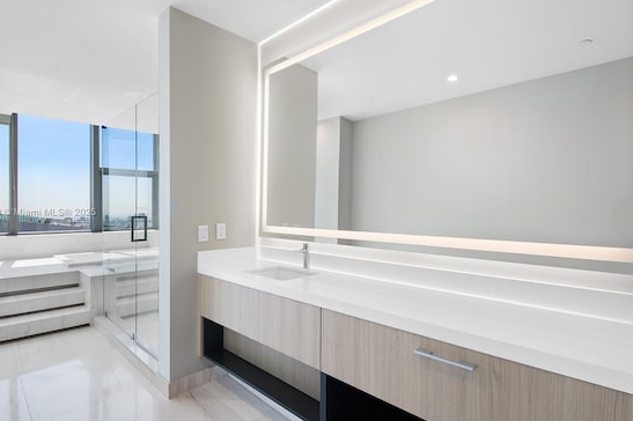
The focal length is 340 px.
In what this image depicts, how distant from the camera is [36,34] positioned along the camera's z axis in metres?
2.44

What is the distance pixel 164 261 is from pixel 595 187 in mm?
2309

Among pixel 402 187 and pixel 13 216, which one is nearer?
pixel 402 187

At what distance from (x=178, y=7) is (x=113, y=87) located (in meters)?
1.77

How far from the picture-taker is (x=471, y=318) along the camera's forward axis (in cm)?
124

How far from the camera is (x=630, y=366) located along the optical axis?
0.88 meters

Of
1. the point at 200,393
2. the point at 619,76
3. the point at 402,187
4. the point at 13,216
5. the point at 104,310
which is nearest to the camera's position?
the point at 619,76

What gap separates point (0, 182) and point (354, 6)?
534 cm

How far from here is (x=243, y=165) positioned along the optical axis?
8.44ft

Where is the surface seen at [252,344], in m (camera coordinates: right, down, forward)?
(-0.44, 0.92, 2.32)

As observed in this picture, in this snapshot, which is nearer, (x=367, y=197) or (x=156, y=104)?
(x=367, y=197)

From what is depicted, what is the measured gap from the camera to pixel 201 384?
2.38 meters

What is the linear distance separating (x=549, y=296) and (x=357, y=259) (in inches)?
38.4

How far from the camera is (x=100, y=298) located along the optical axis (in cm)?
374

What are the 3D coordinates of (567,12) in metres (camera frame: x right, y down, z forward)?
(1.01, -0.80, 1.36)

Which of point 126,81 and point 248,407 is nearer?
point 248,407

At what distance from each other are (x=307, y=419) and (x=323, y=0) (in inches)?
92.2

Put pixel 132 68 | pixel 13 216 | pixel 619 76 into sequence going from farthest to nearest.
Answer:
1. pixel 13 216
2. pixel 132 68
3. pixel 619 76

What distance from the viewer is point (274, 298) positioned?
178cm

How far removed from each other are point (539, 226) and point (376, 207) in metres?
0.82

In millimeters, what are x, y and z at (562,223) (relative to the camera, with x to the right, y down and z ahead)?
(994, 54, 1353)

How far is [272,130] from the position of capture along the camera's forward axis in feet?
8.53

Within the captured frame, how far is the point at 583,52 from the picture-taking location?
131cm
